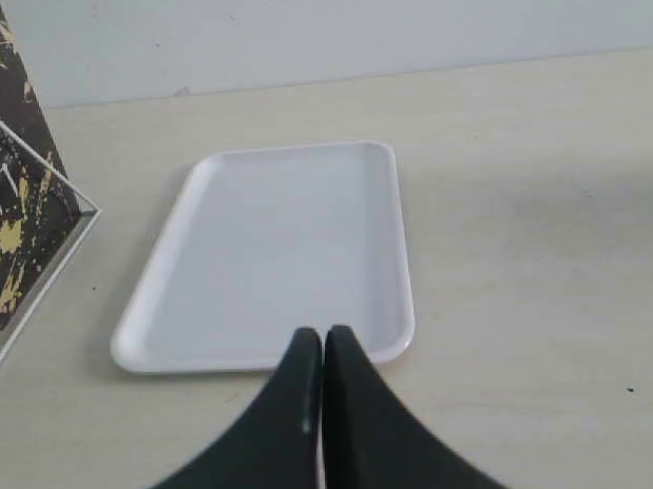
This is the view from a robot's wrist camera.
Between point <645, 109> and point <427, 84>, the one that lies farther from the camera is point <427, 84>.
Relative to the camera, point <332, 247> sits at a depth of 15.9 inches.
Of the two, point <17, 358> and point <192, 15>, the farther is point <192, 15>.
